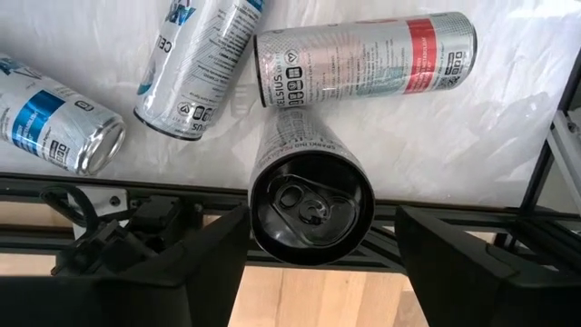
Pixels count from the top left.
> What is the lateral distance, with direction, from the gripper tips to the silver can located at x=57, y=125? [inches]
6.9 in to the left
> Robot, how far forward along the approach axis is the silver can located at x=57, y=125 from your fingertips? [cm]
10.3 cm
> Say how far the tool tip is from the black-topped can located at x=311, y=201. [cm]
1.8 cm
